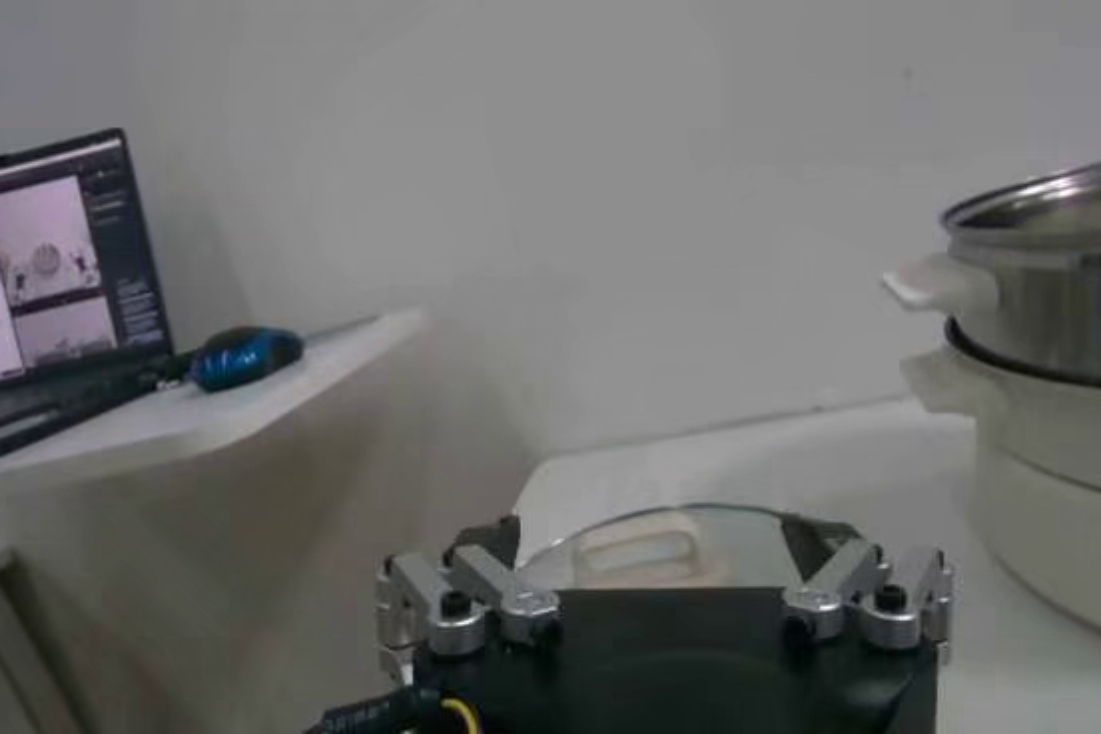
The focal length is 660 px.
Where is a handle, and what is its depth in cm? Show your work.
Position in the image: (938, 284)
Opposite edges: (884, 284), (996, 284)
Size in the image = 996 - 884 = 112 px
Real size ≈ 6.3 cm
Distance from the camera = focal length * real size / size in the image = 660 * 6.3 / 112 = 37.1 cm
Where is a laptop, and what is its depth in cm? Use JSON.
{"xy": [74, 348], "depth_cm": 72.7}
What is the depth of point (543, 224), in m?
0.711
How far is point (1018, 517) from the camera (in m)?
0.373
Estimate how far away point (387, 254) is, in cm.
74.5
